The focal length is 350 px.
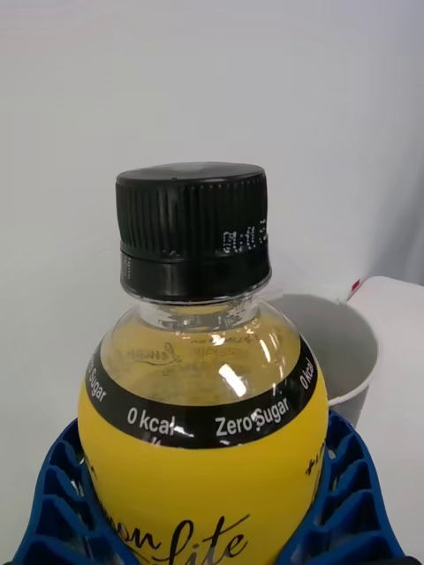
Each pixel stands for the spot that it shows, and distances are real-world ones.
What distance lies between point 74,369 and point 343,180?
0.53 metres

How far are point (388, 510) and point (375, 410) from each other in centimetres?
16.1

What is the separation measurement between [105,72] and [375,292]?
0.78 meters

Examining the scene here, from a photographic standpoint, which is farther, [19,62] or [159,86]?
[159,86]

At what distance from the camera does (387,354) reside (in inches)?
27.58

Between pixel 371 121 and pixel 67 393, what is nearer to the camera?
pixel 67 393

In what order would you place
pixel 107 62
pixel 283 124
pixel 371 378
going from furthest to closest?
pixel 283 124
pixel 371 378
pixel 107 62

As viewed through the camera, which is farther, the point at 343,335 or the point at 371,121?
the point at 371,121

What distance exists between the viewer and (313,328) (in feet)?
1.80

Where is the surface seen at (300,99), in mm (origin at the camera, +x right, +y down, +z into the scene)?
(123, -254, 473)

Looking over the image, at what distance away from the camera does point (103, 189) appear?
31.4 cm

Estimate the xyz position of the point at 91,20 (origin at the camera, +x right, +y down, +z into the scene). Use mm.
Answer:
(-96, -212, 276)

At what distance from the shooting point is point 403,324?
0.76 m

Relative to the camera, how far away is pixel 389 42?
1.876 feet

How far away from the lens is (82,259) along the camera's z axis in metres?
0.32

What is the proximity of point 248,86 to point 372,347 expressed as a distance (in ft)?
1.17

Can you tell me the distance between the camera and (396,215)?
82.0 centimetres

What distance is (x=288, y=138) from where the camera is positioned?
479 millimetres

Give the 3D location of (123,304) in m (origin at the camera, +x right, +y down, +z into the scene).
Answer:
(-0.091, 0.021, 0.362)

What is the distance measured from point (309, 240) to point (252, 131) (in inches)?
9.26

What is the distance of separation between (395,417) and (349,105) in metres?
0.52

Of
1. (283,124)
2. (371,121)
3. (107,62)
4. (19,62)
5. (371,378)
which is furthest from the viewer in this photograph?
(371,121)

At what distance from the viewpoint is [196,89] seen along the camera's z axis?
35.9 centimetres
